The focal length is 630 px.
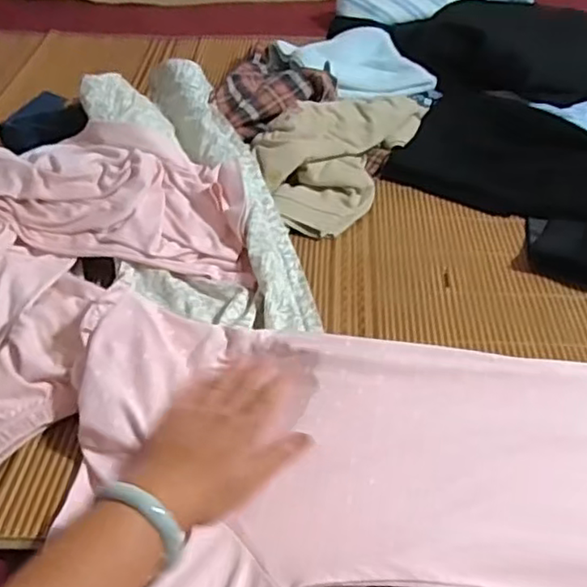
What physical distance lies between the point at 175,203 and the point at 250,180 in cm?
9.3

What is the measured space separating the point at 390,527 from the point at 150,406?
0.220 m

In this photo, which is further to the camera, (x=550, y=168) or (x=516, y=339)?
(x=550, y=168)

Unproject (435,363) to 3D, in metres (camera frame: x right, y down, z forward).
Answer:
(0.127, 0.063, 0.566)

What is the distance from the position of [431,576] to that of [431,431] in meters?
0.122

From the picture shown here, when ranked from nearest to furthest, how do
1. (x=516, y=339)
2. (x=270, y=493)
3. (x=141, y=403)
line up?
1. (x=270, y=493)
2. (x=141, y=403)
3. (x=516, y=339)

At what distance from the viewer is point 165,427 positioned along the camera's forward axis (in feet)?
1.664

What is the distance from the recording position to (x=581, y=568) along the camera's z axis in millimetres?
455

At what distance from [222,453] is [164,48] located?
0.890m

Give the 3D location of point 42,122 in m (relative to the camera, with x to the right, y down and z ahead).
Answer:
(-0.323, -0.220, 0.815)

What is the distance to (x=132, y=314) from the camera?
1.894 ft

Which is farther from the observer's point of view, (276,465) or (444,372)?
(444,372)

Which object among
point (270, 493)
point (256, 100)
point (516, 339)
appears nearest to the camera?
point (270, 493)

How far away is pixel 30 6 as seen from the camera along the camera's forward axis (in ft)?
4.038

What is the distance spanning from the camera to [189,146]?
82.6 cm

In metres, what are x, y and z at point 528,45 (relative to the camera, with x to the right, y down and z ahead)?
(0.345, -0.364, 0.918)

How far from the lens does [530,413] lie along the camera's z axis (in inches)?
20.85

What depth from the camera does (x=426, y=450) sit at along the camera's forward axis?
1.681ft

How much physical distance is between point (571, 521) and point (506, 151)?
51.3cm

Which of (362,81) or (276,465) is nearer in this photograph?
(276,465)

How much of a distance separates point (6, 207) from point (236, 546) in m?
0.460

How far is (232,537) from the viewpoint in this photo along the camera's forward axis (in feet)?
1.536

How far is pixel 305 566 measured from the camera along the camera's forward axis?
17.97 inches
